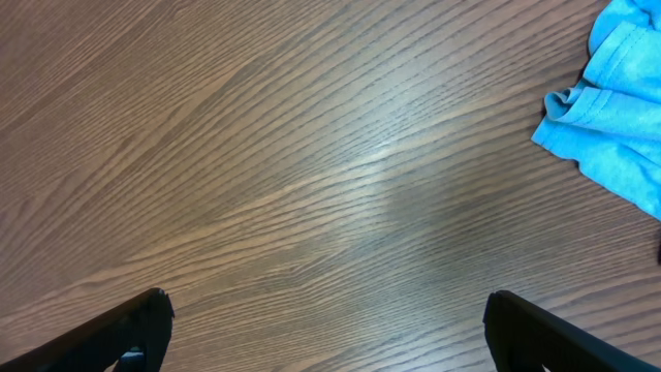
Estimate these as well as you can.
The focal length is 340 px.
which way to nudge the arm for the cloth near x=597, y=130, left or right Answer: Right
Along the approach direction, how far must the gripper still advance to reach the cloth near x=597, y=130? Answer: 15.3 cm
